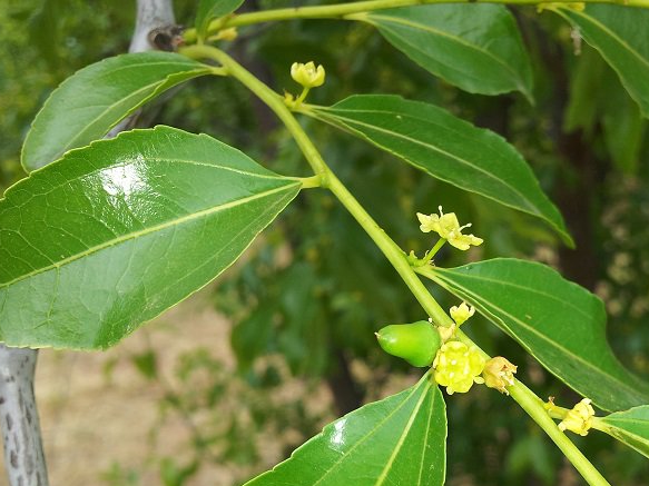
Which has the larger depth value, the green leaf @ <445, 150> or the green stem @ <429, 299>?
The green leaf sits farther back.
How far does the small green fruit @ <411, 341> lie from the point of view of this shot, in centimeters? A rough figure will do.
It's 12 centimeters away.
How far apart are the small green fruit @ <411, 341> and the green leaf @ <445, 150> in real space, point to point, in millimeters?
Best guess: 36 millimeters.
